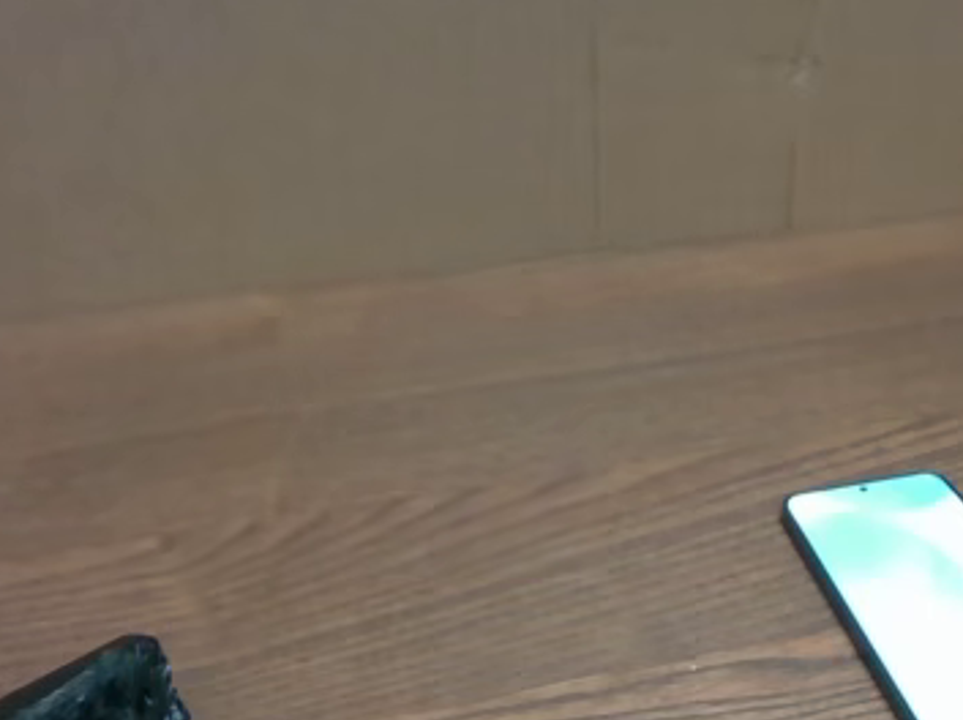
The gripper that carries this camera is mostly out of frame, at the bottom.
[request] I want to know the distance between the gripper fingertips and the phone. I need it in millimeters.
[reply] 260
